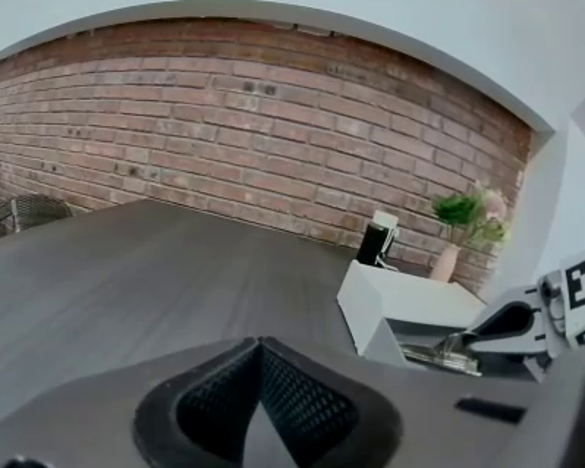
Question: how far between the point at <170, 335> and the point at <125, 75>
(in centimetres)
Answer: About 93.8 centimetres

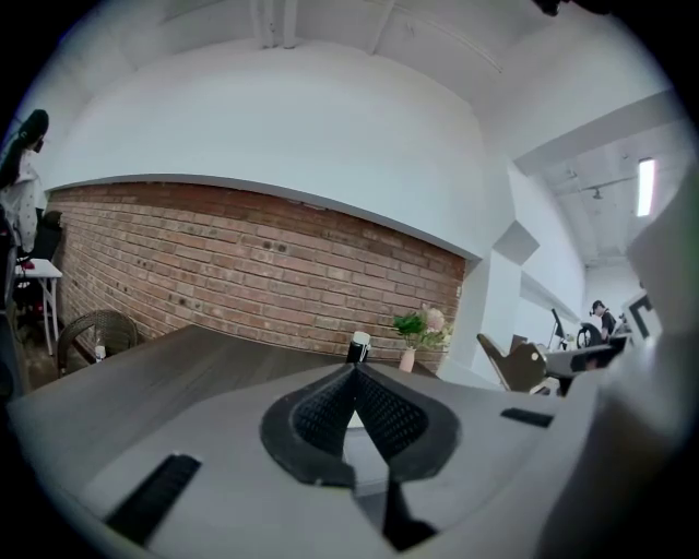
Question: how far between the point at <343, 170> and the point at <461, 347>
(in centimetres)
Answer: About 113.1 centimetres

